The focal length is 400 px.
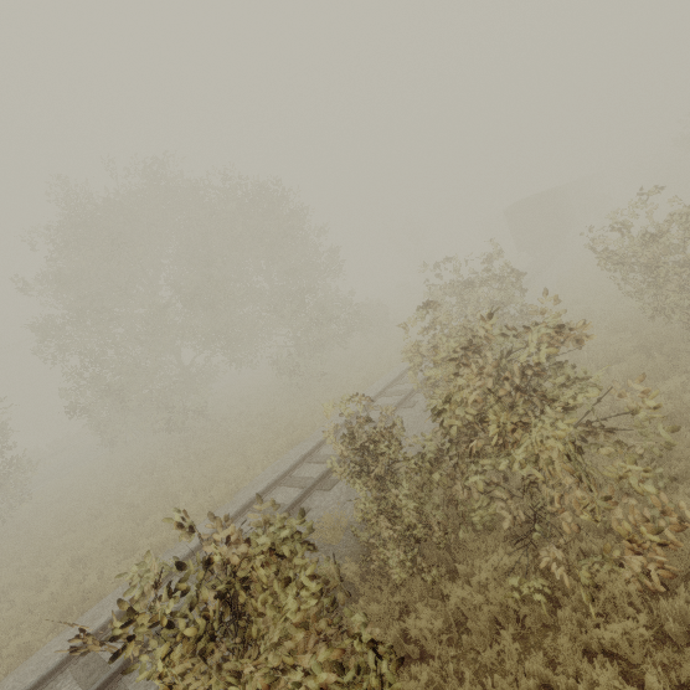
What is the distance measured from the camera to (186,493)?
13476 millimetres

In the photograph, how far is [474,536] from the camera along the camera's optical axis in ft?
23.4

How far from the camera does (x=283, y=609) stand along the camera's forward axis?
4.03m

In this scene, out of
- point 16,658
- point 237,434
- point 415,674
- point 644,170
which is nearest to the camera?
point 415,674

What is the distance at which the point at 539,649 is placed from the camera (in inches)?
207

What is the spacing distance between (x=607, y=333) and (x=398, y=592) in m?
10.3

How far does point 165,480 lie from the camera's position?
15.9 meters

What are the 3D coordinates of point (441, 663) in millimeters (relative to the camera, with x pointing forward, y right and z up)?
(5586, 1287, -4267)

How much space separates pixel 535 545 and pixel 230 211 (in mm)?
20359

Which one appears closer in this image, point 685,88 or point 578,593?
point 578,593

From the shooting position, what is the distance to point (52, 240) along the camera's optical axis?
61.3ft

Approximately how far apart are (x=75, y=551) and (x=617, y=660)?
14.6 m

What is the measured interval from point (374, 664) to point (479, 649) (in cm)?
243

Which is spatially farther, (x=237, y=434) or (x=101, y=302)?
(x=101, y=302)

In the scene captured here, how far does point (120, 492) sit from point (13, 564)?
3.92 meters

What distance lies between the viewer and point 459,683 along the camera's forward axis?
526 cm

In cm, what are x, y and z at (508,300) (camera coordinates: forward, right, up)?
(1210, 496, 136)

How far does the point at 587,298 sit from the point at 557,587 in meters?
15.1

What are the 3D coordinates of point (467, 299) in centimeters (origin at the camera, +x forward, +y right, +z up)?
(1368, 420, 159)

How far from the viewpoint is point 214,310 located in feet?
65.8

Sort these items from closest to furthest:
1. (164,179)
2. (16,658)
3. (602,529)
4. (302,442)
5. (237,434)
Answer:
(602,529)
(16,658)
(302,442)
(237,434)
(164,179)

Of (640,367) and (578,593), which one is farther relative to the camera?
(640,367)
